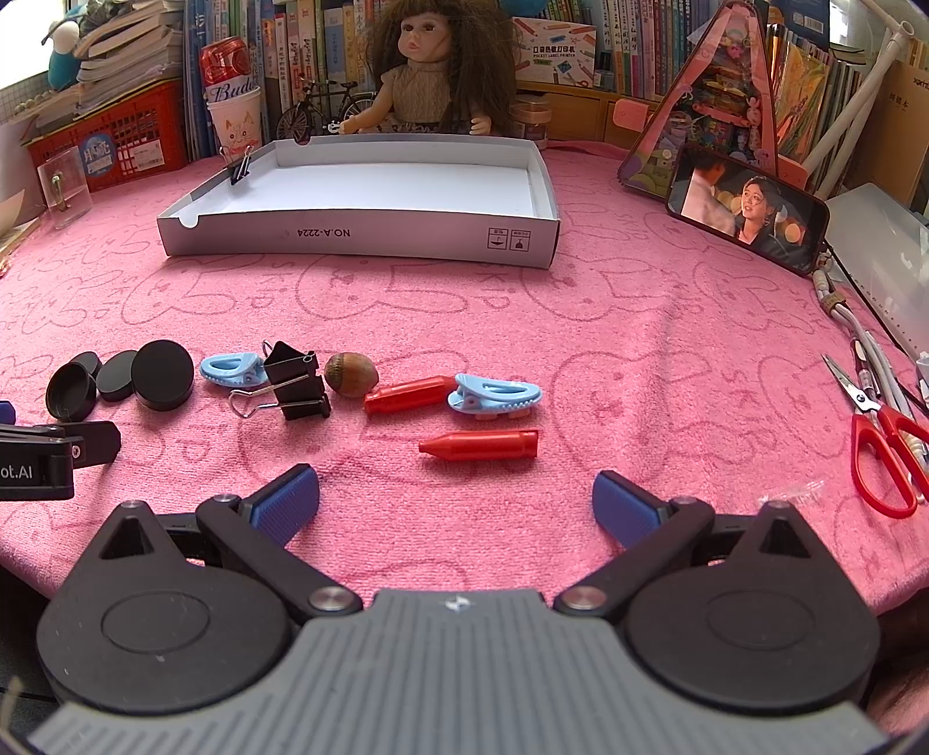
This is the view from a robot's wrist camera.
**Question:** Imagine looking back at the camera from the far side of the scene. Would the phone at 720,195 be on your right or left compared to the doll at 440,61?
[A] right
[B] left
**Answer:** [B] left

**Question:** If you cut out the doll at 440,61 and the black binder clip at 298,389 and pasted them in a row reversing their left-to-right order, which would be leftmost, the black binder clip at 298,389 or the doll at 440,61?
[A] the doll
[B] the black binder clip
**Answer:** [A] the doll

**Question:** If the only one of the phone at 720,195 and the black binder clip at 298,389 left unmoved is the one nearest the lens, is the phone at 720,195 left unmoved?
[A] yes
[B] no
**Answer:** [B] no

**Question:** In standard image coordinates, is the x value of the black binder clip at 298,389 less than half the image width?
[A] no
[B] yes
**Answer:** [B] yes

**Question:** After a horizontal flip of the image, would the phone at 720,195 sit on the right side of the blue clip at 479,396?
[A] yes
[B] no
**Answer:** [B] no

